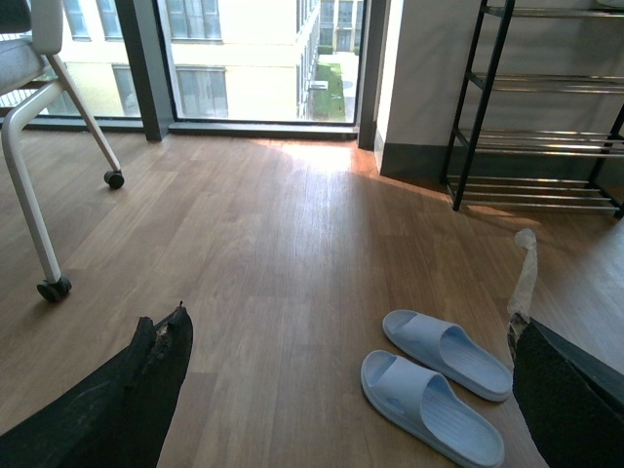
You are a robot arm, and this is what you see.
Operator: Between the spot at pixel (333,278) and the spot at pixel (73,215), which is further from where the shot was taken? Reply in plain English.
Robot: Between the spot at pixel (73,215) and the spot at pixel (333,278), the object deeper in the scene is the spot at pixel (73,215).
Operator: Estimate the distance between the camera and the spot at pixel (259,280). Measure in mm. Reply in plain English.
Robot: The distance from the camera to the spot at pixel (259,280) is 866 mm.
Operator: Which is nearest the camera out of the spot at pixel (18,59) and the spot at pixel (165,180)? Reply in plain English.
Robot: Comparing the spot at pixel (18,59) with the spot at pixel (165,180), the nearer to the camera is the spot at pixel (18,59).
